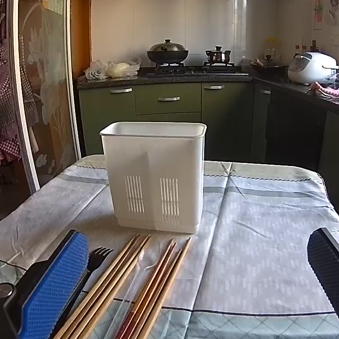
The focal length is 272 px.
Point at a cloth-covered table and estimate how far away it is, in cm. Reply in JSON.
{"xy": [262, 221], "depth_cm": 42.8}
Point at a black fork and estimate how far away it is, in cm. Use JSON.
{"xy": [96, 261], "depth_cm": 33.2}
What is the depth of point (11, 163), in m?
1.298
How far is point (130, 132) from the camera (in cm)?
40.6
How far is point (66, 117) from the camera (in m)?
1.532
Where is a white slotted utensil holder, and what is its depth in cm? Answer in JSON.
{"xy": [154, 182], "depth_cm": 37.1}
